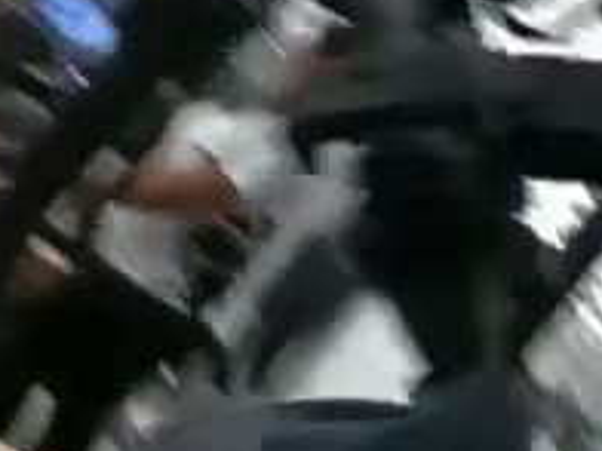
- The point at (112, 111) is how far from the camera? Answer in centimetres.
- 68.2 centimetres
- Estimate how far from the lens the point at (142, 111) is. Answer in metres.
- 0.686 metres
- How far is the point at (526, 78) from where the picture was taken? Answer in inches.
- 14.7 inches
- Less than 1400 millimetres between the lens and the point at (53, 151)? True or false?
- True
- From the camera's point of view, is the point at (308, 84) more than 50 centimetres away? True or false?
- False
